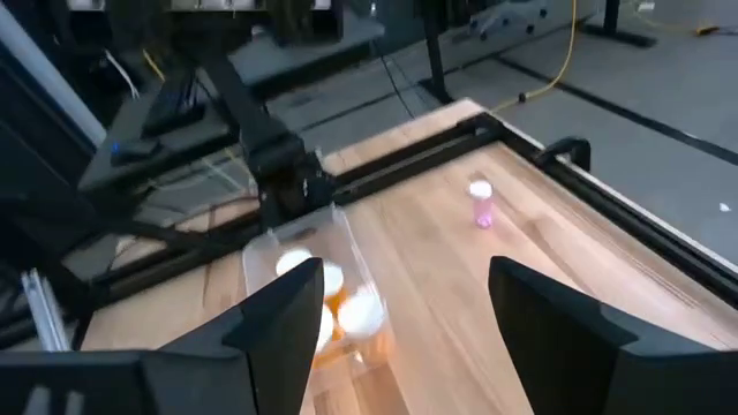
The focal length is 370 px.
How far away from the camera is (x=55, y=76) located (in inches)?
106.54

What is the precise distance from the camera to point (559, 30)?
3.240 m

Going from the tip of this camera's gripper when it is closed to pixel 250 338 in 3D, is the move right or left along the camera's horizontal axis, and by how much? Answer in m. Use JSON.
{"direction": "left", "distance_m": 0.031}

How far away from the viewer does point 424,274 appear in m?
0.477

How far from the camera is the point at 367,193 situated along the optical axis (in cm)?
63.6

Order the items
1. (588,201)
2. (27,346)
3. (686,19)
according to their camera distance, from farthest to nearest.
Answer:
(686,19)
(27,346)
(588,201)

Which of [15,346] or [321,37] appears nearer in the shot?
[321,37]

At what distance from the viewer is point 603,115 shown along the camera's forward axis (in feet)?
7.000

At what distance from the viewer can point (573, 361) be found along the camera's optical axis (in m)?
0.068

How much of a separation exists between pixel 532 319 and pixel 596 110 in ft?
8.316

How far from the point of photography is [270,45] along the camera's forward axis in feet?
3.308

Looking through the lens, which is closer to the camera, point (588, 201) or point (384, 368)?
point (384, 368)

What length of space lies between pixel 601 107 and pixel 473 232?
7.103 feet

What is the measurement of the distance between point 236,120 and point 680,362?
1.830ft

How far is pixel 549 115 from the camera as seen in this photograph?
2.268 meters

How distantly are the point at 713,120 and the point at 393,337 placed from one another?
229.6cm

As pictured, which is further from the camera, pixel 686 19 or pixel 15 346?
pixel 686 19

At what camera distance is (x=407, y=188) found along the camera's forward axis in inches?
24.55

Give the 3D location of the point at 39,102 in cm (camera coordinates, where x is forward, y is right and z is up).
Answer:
(246.8, -225.3, 70.1)

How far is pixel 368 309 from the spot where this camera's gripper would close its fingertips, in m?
0.276

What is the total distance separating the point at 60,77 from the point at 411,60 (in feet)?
9.357

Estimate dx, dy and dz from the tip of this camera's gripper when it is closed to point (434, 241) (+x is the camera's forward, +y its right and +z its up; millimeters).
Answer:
(409, 69, -29)

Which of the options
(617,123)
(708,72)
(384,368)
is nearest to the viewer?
(384,368)

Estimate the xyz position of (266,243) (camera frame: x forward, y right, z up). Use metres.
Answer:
(0.494, -0.145, -0.049)

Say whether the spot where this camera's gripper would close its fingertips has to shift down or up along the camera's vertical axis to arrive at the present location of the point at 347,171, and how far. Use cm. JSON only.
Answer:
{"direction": "up", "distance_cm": 8.3}

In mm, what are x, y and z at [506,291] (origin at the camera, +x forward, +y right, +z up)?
(93, 32, -21)

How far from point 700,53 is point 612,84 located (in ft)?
1.999
